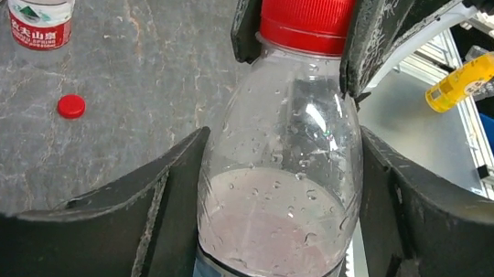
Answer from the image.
Input: Relative to the photo, should the red bottle cap at column 71, row 106 be pushed down or up so it arrives at the red label? Format: JSON
Output: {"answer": "up"}
Input: Would translating the red bottle cap at column 71, row 106 in the image's +x direction increase its horizontal distance from the gripper? Format: JSON
Output: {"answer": false}
Input: Which side of the red label are the gripper jaws on in the image, right or left? Format: JSON
Output: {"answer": "right"}
